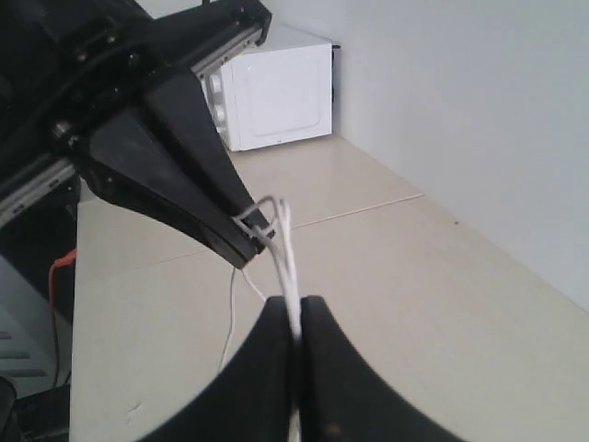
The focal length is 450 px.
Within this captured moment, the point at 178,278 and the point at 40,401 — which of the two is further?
the point at 40,401

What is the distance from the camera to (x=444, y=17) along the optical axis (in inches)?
30.73

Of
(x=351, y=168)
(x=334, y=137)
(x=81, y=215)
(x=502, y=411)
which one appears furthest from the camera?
(x=334, y=137)

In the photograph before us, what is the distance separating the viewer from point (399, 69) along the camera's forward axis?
93.4cm

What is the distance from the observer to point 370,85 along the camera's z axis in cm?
105.4

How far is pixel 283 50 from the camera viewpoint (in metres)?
1.103

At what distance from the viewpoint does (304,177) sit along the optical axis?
1.046 metres

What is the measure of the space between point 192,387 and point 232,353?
0.220 ft

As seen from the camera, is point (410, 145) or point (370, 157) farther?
point (370, 157)

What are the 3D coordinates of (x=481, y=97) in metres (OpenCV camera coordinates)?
(0.306, -0.171, 0.740)

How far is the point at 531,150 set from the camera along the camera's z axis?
0.673 metres

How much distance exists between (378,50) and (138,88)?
91.6 centimetres

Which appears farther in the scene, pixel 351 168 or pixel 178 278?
pixel 351 168

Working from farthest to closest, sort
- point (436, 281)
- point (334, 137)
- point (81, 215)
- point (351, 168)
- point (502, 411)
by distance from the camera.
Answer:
point (334, 137) > point (351, 168) > point (81, 215) > point (436, 281) > point (502, 411)

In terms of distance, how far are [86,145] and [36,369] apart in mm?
1349

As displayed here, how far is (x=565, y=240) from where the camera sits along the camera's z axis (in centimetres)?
65.3

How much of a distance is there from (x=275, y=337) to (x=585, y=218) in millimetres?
657

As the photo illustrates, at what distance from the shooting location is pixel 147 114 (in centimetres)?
15.6

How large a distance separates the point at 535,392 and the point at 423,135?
0.513 meters

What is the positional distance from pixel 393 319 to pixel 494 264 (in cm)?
21.7

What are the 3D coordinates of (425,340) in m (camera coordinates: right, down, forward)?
(0.179, 0.186, 0.617)

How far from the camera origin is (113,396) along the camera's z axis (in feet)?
1.865

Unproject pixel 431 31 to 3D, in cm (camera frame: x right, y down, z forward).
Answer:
(24.7, -30.6, 81.8)
